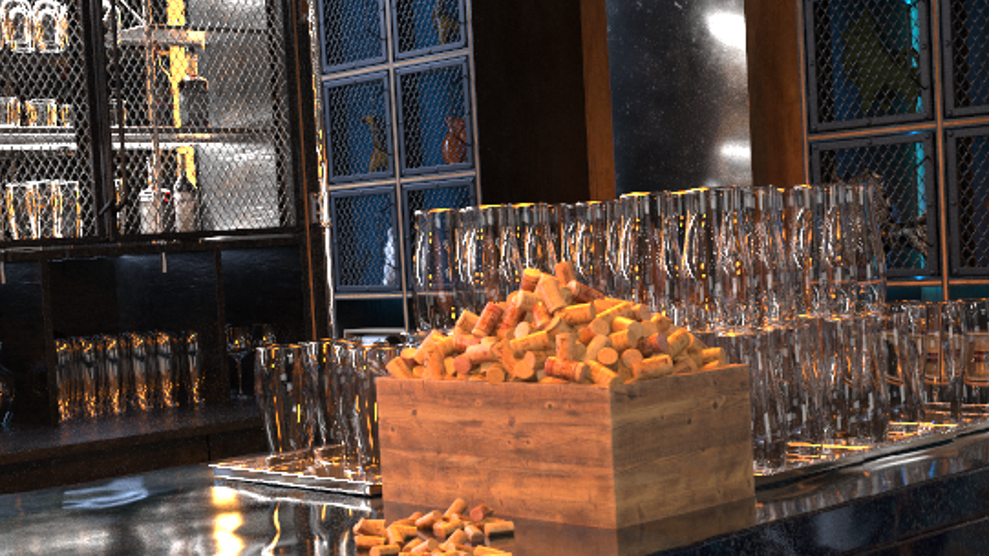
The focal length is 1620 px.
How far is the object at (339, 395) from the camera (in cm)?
275.7
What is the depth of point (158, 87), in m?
5.23
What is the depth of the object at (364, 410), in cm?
250.5
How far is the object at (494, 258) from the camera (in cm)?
270.8
